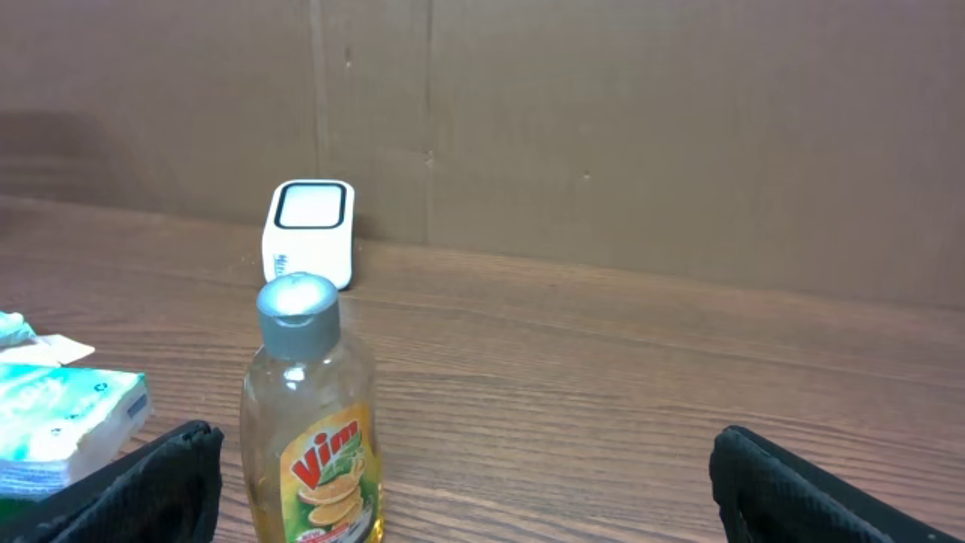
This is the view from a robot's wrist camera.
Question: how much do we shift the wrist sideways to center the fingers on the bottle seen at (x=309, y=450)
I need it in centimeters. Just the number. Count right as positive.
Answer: -7.1

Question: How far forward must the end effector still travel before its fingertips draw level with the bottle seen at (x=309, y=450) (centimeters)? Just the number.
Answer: 8.3

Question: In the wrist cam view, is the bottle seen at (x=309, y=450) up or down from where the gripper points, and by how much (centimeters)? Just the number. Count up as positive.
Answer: -8.3

